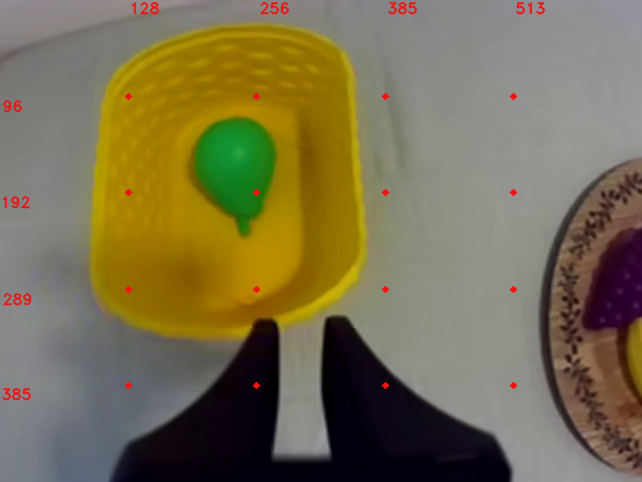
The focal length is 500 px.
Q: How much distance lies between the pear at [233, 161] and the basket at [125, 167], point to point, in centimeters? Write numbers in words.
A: Nine centimetres.
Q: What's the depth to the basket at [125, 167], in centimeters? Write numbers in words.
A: Thirty-seven centimetres.
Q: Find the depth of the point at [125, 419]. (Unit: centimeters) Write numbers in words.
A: Forty centimetres.
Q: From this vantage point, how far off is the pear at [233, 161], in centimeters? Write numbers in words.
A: Thirty-eight centimetres.
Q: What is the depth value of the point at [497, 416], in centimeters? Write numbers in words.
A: Thirty-nine centimetres.
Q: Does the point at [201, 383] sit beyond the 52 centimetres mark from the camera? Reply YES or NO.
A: NO.
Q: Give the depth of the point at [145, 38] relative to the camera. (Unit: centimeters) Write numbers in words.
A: Forty-eight centimetres.
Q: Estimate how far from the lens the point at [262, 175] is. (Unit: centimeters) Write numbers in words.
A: Forty centimetres.
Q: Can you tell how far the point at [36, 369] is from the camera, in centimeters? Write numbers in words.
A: Forty-two centimetres.
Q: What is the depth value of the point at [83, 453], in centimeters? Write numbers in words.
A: Forty centimetres.
